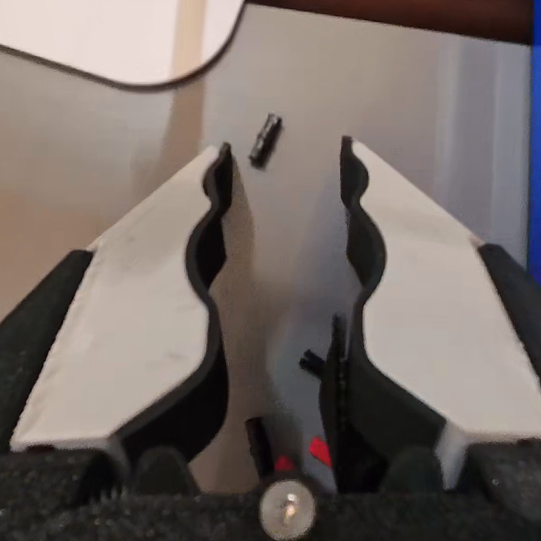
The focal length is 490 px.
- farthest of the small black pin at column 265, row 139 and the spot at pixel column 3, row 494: The small black pin at column 265, row 139.
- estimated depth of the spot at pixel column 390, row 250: 4 inches.
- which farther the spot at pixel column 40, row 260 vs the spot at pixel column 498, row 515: The spot at pixel column 40, row 260.
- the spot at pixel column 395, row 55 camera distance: 6 inches.
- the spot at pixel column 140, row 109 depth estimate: 6 inches.
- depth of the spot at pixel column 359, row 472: 6 inches.
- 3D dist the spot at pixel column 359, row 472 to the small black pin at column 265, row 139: 4 inches.
